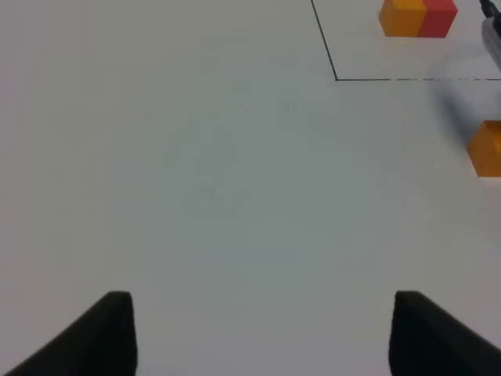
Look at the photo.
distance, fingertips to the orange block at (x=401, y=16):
43.8 cm
